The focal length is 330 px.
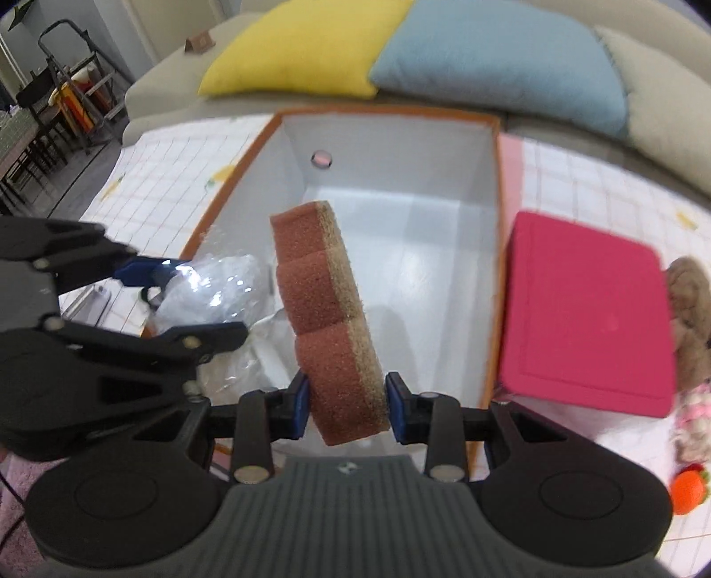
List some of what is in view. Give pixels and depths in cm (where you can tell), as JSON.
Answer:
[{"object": "bouquet", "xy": [213, 289], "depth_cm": 16.1}, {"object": "beige plush", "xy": [688, 306]}, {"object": "wavy brown sponge", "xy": [329, 315], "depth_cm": 13.0}, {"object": "pink lid", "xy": [586, 311], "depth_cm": 14.8}, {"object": "orange toy", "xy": [688, 489]}]

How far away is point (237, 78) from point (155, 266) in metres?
0.563

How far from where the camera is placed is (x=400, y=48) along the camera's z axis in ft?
1.313

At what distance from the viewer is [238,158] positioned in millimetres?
452

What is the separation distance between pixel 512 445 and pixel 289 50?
0.634 metres

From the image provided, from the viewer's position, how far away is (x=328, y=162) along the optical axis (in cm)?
33.9

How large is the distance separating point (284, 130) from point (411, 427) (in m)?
0.311

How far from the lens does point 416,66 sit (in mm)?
393

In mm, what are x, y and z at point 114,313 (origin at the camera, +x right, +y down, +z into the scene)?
(-315, 18, 359)

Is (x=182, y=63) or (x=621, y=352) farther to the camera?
(x=182, y=63)

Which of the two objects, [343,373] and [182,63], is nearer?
[343,373]

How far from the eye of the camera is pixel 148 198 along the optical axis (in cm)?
46.3

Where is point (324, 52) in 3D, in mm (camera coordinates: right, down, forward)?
(-45, -409, 438)

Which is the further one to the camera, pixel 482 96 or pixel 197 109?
pixel 197 109

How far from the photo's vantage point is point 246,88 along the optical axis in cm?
53.7

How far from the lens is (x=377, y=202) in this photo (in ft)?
1.163

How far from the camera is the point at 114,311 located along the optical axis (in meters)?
0.361

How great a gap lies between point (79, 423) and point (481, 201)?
35.8 centimetres
